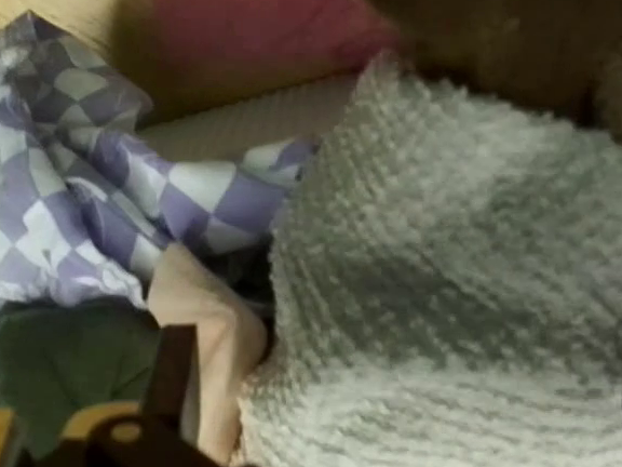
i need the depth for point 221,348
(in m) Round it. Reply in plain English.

0.18 m from the camera.

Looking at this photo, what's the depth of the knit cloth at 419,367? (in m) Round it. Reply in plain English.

Looks like 0.16 m.

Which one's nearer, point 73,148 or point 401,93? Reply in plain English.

Point 401,93 sits closer.

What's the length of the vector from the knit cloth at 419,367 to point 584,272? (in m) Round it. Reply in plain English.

My estimate is 0.04 m.

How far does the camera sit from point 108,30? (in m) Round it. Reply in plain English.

The camera is 0.35 m from point 108,30.

